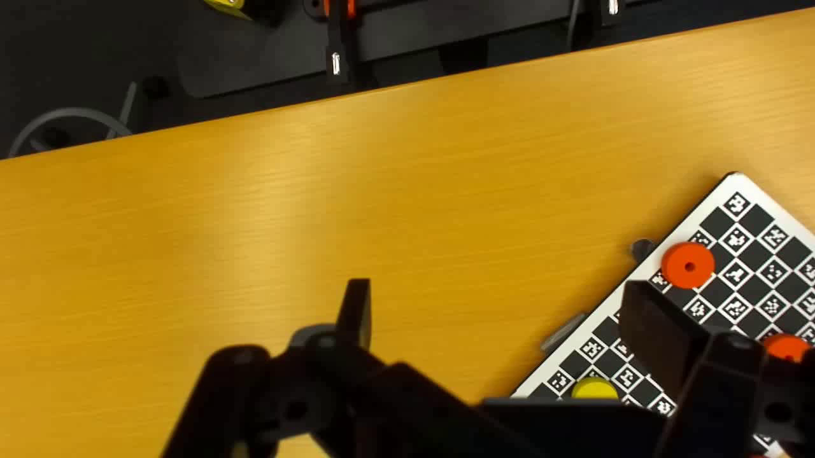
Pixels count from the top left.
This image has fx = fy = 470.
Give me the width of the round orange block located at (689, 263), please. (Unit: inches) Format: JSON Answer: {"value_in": 1.6}
